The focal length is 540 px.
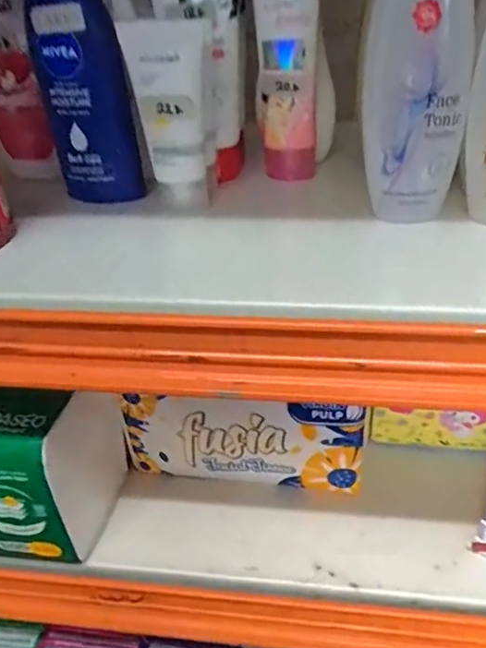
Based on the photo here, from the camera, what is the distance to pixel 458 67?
0.833ft

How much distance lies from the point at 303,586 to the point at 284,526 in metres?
0.045

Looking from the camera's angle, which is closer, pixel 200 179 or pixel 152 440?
pixel 200 179

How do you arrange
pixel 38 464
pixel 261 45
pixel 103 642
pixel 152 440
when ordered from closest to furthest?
pixel 38 464
pixel 261 45
pixel 152 440
pixel 103 642

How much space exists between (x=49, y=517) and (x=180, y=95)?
9.74 inches

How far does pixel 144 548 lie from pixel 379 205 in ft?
0.863

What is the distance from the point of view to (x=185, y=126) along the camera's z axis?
11.73 inches

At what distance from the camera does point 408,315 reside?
0.209 metres

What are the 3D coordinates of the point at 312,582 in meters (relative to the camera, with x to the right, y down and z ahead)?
(0.044, 0.161, 0.329)

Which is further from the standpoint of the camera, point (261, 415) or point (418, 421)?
point (418, 421)

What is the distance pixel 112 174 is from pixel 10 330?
5.81 inches

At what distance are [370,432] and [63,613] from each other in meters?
0.248

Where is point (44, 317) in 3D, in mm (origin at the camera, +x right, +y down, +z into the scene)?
(-82, -2, 235)

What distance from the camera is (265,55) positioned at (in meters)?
0.344

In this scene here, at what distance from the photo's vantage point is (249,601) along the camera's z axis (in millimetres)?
331

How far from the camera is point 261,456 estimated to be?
0.372 metres

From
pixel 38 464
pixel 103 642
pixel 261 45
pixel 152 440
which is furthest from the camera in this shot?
pixel 103 642

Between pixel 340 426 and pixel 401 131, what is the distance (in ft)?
0.588

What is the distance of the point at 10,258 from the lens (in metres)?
0.310

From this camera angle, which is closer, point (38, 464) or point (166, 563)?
point (38, 464)

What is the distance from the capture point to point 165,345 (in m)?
0.231

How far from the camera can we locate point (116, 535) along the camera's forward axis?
1.211ft

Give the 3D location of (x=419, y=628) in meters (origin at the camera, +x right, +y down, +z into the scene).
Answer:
(0.106, 0.183, 0.311)
